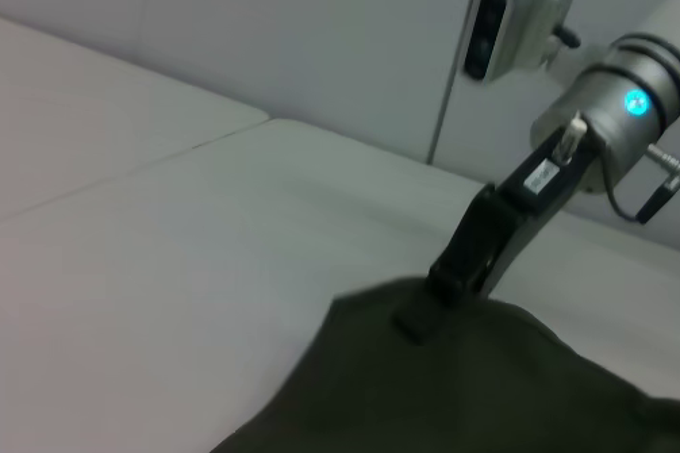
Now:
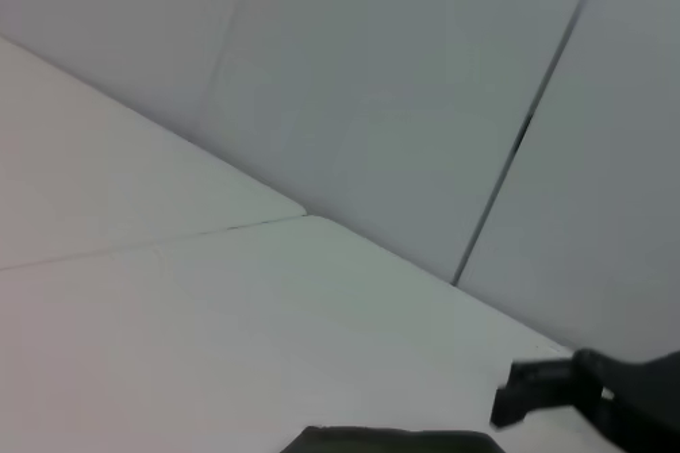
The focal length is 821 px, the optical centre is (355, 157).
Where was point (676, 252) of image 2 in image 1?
hidden
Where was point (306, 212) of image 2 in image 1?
[270, 117]
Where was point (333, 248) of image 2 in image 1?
[302, 149]
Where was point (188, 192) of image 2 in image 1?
[144, 118]
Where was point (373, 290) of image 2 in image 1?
[349, 184]
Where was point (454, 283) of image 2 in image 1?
[429, 162]
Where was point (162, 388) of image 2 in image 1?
[149, 323]
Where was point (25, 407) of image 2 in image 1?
[10, 370]
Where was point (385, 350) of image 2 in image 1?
[369, 243]
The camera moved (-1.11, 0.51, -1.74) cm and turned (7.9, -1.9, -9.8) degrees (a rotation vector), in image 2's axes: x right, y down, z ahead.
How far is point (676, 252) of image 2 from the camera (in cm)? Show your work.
Match in image 1: hidden, so can't triangulate
Estimated depth ≈ 78.3 cm
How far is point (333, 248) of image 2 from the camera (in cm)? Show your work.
Match in image 1: (302, 149)
Lens distortion: small
Without the rotation = (302, 149) rotated by (-7.9, 1.9, 9.8) degrees = (321, 255)
Parallax in x = 321 - 333 = -12 px
Pixels from centre = 321 - 355 = -34 px
Depth = (focal length · move right - pixels from centre · move ahead) / parallax = (821 · (-1.11) - (-34) · (-1.74)) / (-12) = (-911.31 - 59.16) / (-12) = -970.47 / (-12) = 80.9 cm
